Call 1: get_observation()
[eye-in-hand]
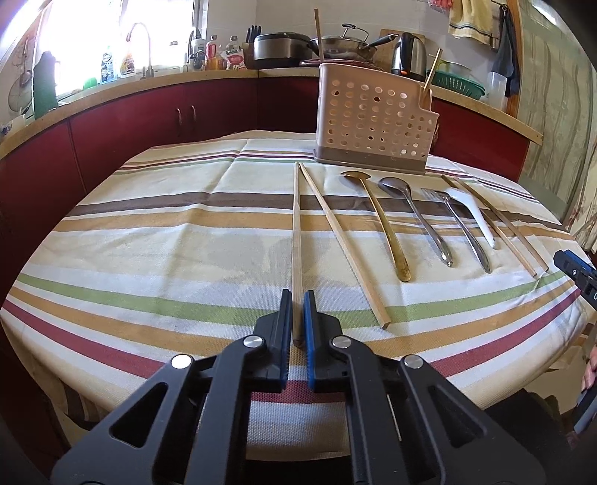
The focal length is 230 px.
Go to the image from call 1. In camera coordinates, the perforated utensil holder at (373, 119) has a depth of 0.270 m.
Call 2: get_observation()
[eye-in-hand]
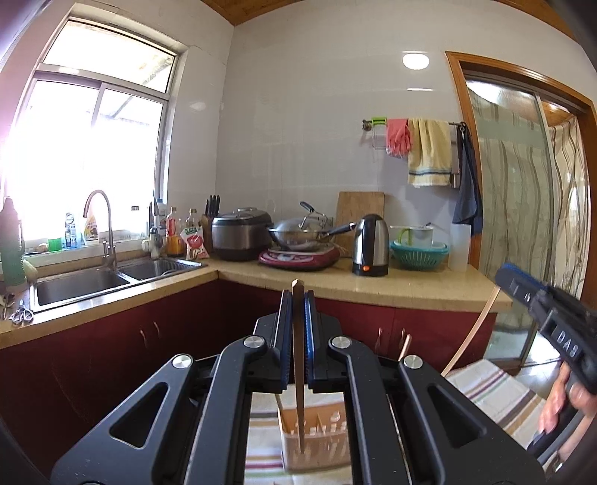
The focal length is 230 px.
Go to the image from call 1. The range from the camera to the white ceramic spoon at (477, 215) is 0.209 m.
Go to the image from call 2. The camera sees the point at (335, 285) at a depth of 0.743 m.
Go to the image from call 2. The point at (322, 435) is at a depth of 0.225 m.
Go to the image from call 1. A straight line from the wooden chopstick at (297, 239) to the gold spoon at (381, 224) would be 0.080 m long.
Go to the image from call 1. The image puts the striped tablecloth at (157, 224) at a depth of 0.183 m.
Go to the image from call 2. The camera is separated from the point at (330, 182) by 1.267 m.
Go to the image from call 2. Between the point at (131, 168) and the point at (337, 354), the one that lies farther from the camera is the point at (131, 168).
